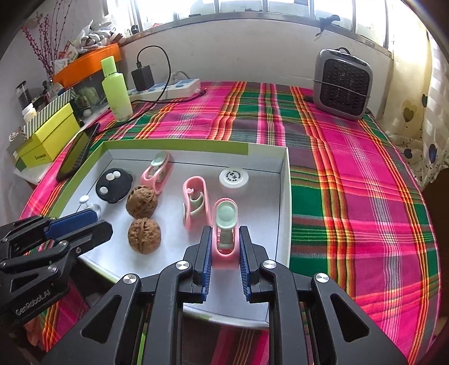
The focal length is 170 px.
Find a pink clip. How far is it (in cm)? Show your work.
Location: (195, 195)
Edges: (183, 204), (208, 201)
Size in pixels = sqrt((208 - 183)^2 + (204 - 201)^2) = 25 px
Physical size: about 2.2 cm
Distance from the camera = focal length * physical size / size in pixels = 170 * 2.2 / 25 = 15.0 cm
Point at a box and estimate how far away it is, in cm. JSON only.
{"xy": [265, 204], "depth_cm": 15.5}
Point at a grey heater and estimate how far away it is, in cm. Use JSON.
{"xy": [343, 77], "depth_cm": 20.4}
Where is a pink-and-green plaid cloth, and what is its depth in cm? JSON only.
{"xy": [362, 227], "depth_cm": 12.7}
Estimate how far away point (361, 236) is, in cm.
12.1
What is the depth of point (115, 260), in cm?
12.8
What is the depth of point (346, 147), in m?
0.205
